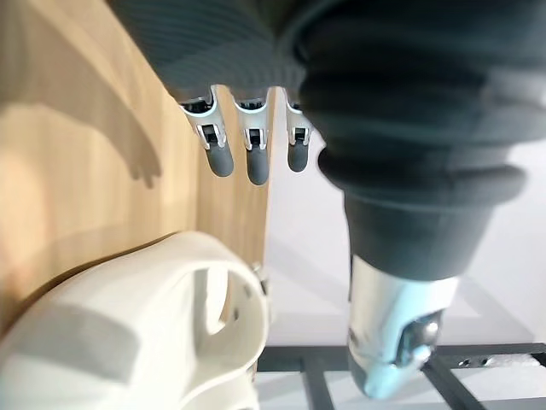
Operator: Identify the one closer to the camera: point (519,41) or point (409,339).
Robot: Point (519,41).
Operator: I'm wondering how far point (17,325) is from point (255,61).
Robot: 97 mm.
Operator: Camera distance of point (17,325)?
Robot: 72 mm.
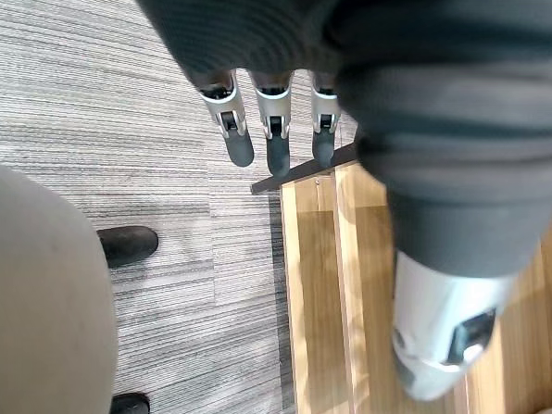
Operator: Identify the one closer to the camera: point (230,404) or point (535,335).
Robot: Point (535,335).
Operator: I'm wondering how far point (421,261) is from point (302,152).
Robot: 692 mm.
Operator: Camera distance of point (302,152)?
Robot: 734 mm.
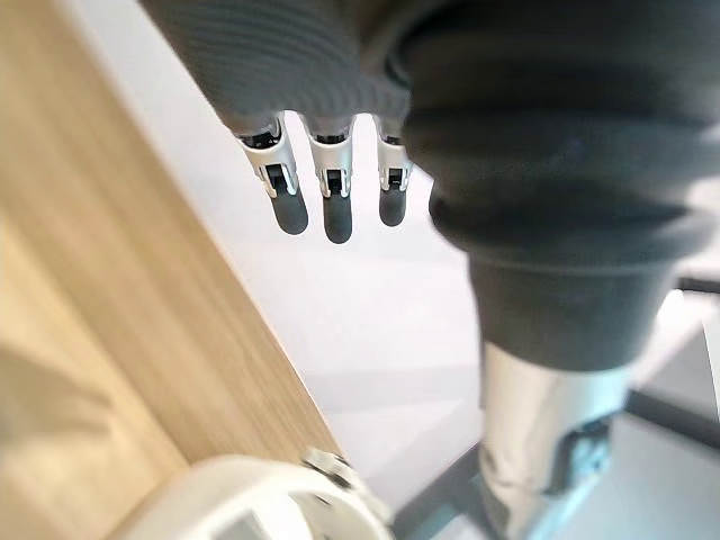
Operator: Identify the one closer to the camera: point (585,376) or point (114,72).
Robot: Point (585,376).
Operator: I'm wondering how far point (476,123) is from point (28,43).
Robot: 189 mm.
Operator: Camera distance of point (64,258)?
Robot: 141 mm.
